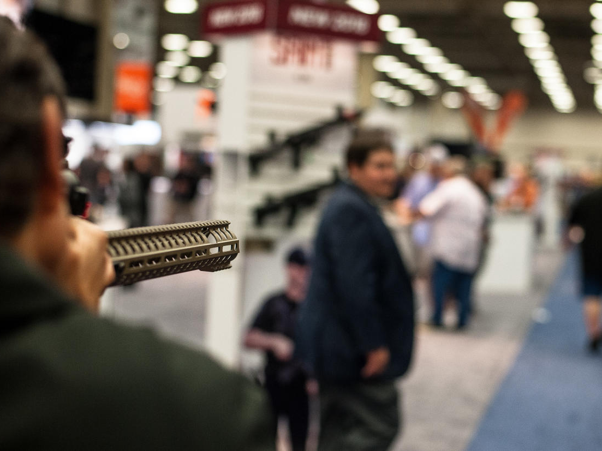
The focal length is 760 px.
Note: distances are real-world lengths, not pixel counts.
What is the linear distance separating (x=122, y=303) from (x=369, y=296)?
594 centimetres

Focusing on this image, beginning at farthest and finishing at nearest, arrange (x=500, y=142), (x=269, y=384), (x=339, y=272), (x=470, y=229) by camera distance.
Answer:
1. (x=500, y=142)
2. (x=470, y=229)
3. (x=269, y=384)
4. (x=339, y=272)

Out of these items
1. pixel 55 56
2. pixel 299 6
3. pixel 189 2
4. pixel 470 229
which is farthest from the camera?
pixel 189 2

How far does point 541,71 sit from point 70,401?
79.3 ft

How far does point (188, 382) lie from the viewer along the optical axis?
613mm

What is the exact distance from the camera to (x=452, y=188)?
747cm

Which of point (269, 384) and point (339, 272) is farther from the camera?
point (269, 384)

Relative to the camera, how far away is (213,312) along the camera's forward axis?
5.18 metres

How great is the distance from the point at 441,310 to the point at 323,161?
9.87ft

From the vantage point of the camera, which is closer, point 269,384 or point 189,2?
point 269,384

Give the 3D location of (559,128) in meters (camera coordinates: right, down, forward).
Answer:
(11.26, -4.21, 33.35)

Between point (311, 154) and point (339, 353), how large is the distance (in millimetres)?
2564

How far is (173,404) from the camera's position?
1.96ft

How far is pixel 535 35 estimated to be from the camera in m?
17.4

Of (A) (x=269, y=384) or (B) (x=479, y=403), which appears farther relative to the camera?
(B) (x=479, y=403)

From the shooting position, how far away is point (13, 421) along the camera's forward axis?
55cm

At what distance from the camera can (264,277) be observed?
524cm

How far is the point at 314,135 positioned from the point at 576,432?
2535 mm

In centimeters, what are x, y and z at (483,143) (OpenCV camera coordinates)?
(514, -232, 2148)

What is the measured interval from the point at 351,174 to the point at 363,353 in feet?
2.42

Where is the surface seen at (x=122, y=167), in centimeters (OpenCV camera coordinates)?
(-240, -79, 1026)

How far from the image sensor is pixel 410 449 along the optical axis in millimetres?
4383

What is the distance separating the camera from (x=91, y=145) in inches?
538
